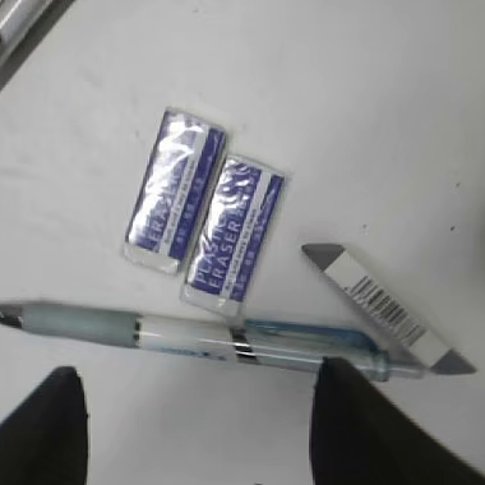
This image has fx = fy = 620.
### Compute the distance along the gripper's forward axis from the finger tips to the pale-blue pen near (180, 335). Measure in cm.
8.1 cm

### Find the left/right offset of the pale-blue pen near (180, 335) relative to the tips of the gripper. Measure in cm.
0.5 cm left

